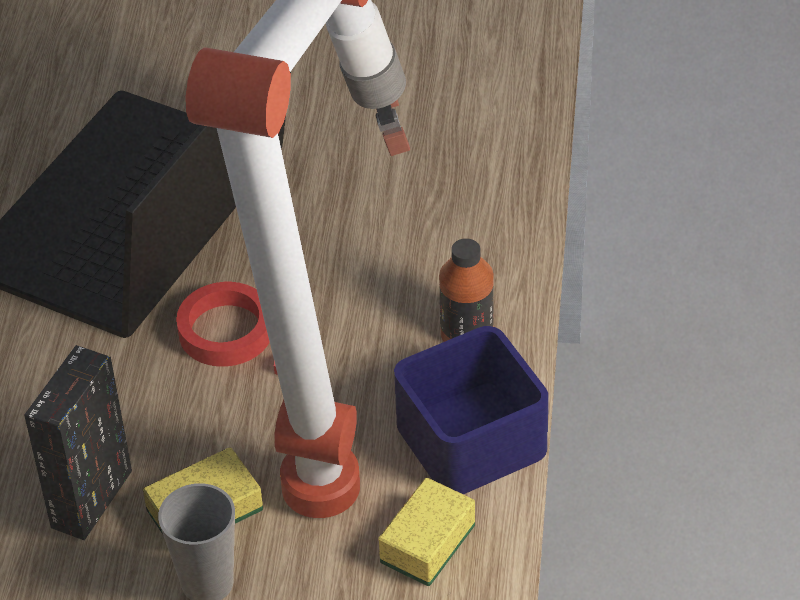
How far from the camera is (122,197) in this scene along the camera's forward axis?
256.5 centimetres

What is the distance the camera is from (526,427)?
224.8 centimetres

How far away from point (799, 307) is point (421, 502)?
63.52 inches

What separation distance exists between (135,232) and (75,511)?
0.967ft

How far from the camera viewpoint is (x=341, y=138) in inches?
103.96

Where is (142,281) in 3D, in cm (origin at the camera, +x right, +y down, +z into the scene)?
(-27.4, -2.0, 238.6)

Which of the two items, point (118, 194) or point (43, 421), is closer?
point (43, 421)

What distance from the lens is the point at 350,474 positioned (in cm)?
225.0

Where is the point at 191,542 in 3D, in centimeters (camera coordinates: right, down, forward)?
(-19.6, 22.7, 210.3)

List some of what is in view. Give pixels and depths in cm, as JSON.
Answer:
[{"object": "bottle", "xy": [465, 291], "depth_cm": 233.8}, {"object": "sponge", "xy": [427, 531], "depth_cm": 219.1}]

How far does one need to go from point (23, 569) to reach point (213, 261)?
0.452m

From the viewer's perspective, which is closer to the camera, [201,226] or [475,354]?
[475,354]

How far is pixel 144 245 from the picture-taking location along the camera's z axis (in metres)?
2.341

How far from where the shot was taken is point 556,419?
139.32 inches

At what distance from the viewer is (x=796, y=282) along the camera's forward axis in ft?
12.222

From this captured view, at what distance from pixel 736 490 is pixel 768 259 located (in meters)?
0.500

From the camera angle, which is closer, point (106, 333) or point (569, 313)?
point (106, 333)

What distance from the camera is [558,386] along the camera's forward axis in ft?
11.763
